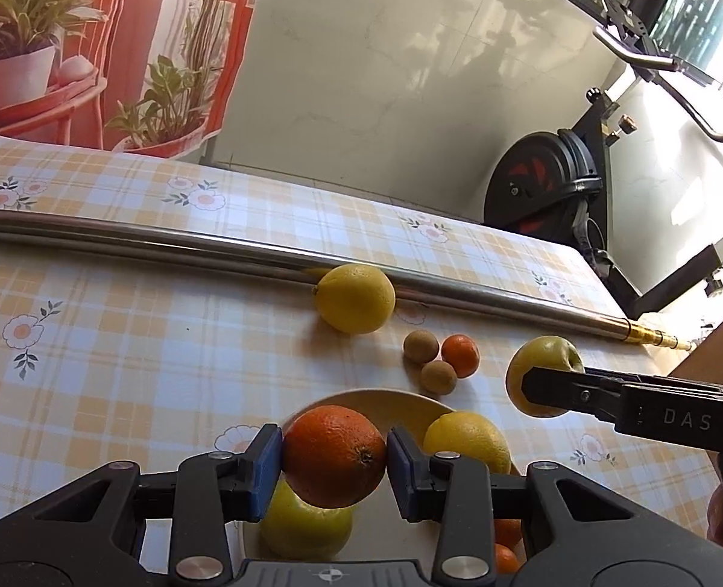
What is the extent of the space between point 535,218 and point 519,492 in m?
1.349

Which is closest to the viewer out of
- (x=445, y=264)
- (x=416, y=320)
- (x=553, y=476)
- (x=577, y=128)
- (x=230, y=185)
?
(x=553, y=476)

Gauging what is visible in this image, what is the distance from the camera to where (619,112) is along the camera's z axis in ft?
3.727

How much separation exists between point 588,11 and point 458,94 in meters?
0.620

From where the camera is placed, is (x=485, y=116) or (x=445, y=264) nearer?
(x=445, y=264)

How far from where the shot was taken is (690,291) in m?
0.819

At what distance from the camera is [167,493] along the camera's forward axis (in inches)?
3.25

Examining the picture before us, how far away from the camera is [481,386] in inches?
14.84

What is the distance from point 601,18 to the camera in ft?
4.094

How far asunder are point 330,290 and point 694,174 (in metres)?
1.307

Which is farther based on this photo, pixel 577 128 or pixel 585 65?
pixel 585 65

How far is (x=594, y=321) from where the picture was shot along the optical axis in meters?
0.498

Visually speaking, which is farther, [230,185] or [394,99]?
[394,99]

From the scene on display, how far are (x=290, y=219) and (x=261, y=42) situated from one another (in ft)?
3.323

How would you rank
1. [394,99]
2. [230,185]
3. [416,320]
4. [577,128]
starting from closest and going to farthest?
1. [416,320]
2. [230,185]
3. [577,128]
4. [394,99]

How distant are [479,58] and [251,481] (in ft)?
5.179

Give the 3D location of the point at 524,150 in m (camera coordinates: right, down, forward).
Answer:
(0.551, -0.488, 1.406)

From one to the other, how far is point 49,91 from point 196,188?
408mm

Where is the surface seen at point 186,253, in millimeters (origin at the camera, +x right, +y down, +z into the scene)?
(-137, -33, 337)

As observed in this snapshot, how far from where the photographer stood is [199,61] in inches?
36.26

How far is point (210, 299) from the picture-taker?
1.095 ft

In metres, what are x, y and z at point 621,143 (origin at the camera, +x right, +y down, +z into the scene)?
(0.891, -0.524, 1.297)

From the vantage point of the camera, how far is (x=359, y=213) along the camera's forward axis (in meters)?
0.521
